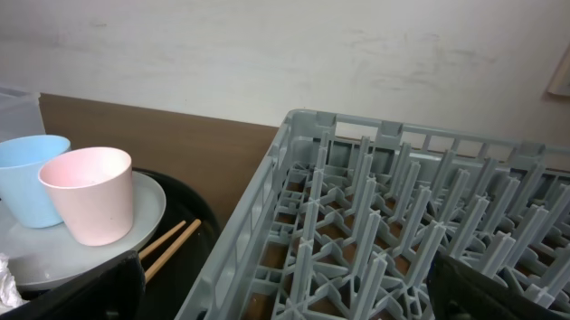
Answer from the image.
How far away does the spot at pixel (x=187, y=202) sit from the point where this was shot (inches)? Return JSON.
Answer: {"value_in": 14.7}
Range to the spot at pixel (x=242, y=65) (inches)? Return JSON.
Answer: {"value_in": 23.5}
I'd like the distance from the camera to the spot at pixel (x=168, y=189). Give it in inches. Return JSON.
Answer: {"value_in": 15.4}
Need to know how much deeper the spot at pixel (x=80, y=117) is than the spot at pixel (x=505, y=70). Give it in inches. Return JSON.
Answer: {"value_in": 3.3}
